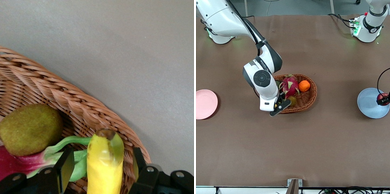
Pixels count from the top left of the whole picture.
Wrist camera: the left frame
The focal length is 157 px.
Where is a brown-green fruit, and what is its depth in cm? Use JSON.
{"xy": [30, 128], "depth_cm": 17.1}
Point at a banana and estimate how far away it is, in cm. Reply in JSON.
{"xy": [104, 162], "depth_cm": 14.1}
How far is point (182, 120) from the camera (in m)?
0.224
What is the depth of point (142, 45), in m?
0.216
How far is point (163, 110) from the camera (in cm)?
22.3
